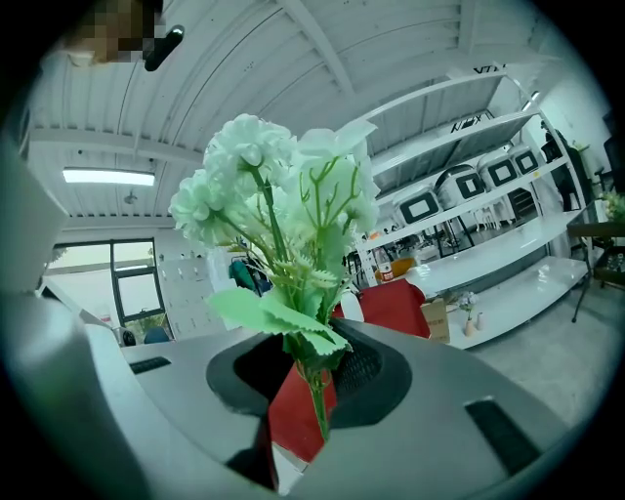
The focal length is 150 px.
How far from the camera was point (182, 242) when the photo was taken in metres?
2.533

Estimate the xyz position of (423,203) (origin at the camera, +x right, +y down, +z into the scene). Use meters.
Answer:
(0.702, -0.284, 0.794)

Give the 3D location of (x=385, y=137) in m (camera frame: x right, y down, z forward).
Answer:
(0.639, -0.985, 1.052)

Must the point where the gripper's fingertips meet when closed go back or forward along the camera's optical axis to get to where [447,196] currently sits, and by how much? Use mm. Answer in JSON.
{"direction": "forward", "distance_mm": 616}

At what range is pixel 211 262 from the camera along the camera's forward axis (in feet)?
9.304

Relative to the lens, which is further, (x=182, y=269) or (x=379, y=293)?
(x=182, y=269)

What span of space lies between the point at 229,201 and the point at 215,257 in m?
3.583

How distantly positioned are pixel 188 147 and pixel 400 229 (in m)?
2.440

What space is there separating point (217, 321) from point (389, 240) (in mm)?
3018

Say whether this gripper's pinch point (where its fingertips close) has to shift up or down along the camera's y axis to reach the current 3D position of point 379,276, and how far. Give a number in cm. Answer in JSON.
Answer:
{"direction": "down", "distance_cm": 16.6}

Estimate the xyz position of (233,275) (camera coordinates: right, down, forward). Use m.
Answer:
(-1.792, 0.629, 3.079)

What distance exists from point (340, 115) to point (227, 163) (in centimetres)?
209.1

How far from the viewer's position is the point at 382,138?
3.478 ft

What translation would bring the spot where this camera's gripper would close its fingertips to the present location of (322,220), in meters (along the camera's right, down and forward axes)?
(0.013, -0.069, -0.022)

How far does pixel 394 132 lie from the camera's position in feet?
3.278

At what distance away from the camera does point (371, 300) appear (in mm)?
633

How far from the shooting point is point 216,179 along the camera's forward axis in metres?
0.070

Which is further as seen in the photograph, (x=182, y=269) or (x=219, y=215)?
(x=182, y=269)

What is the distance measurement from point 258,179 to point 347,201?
52 mm

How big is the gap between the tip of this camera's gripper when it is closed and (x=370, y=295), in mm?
694

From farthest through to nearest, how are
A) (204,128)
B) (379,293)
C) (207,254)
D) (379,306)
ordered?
(207,254), (204,128), (379,293), (379,306)

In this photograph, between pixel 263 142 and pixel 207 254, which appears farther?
pixel 207 254

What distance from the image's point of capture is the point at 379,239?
838 millimetres

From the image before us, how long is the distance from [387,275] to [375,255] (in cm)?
16.9

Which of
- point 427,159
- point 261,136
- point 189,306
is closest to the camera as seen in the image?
point 261,136

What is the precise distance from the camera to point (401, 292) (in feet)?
1.893

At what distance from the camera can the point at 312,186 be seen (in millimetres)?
77
